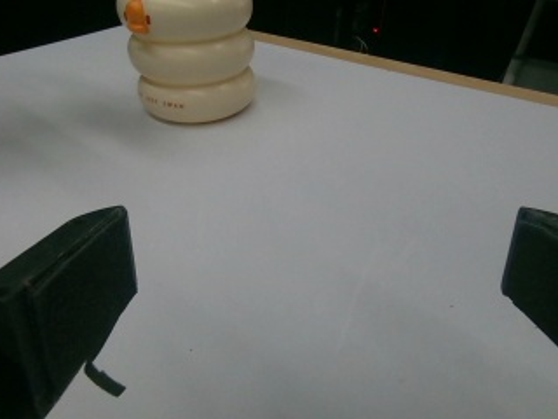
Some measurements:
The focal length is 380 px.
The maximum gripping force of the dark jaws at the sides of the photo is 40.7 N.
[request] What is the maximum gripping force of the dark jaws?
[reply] 40.7 N
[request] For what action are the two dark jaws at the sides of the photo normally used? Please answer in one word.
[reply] Gripping
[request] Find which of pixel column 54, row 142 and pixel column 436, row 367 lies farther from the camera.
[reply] pixel column 54, row 142
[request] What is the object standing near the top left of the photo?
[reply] A cream object with stacked rounded rings
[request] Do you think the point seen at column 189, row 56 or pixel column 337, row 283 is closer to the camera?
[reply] pixel column 337, row 283
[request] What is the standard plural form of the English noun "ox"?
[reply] Oxen
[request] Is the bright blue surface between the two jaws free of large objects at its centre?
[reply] Yes, but the surface is white, not bright blue.
